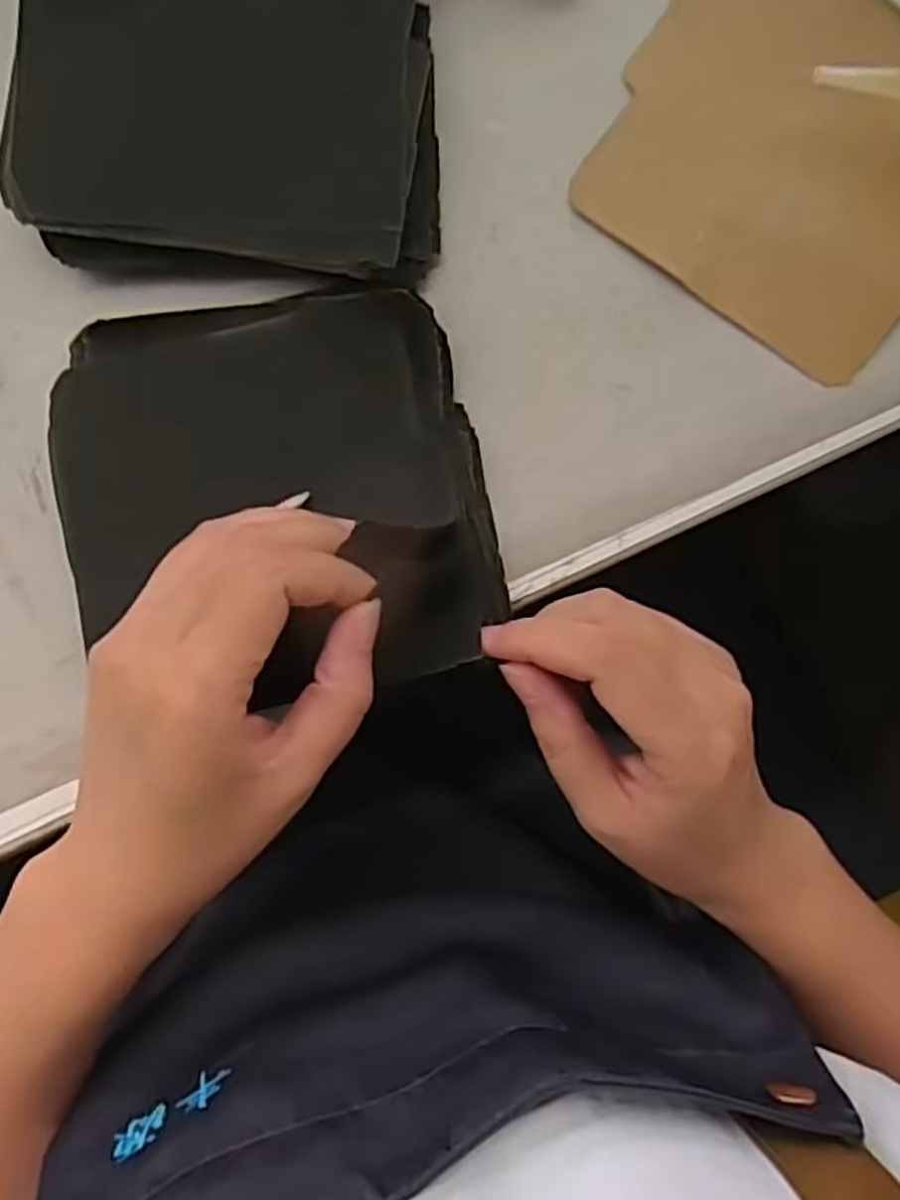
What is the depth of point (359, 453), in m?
0.26
